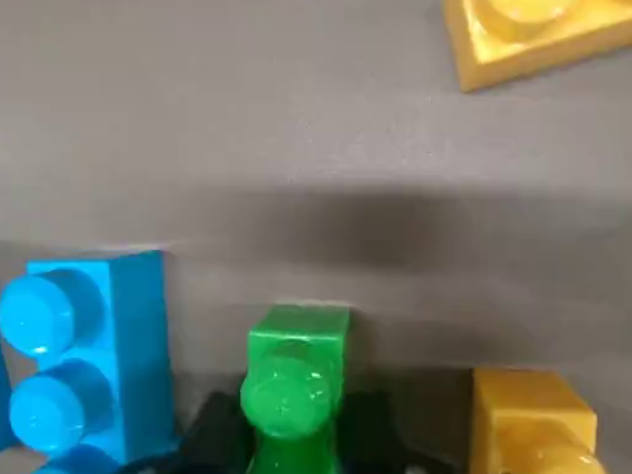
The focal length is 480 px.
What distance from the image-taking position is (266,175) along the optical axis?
0.606ft

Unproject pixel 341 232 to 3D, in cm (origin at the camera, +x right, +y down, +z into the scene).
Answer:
(1.0, -0.2, 18.2)

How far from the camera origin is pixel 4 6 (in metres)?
0.197

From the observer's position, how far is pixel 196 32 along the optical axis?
7.28 inches

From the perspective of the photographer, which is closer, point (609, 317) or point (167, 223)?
point (609, 317)

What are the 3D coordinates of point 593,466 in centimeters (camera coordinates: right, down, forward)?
(7.6, 6.2, 12.3)

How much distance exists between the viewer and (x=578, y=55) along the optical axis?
15.6 centimetres

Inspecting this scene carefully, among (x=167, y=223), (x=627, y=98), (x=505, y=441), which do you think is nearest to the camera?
(x=505, y=441)

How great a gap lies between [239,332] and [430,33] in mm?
134

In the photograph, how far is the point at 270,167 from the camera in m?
0.184

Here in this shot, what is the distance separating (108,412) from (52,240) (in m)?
0.082

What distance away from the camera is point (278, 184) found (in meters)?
0.184

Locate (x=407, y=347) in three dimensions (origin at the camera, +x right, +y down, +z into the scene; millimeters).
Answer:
(35, 43, 181)

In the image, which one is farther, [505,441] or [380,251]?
[380,251]

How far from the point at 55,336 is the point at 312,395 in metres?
0.081

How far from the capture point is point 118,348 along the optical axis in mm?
163

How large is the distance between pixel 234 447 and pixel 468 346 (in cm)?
10.2

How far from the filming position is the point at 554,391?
155mm

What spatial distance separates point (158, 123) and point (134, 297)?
2.71 inches

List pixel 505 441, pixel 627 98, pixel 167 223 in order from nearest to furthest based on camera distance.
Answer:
pixel 505 441 → pixel 627 98 → pixel 167 223

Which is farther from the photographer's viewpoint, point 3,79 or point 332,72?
point 3,79

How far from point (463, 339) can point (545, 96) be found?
0.304 ft

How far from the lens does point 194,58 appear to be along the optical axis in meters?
0.186
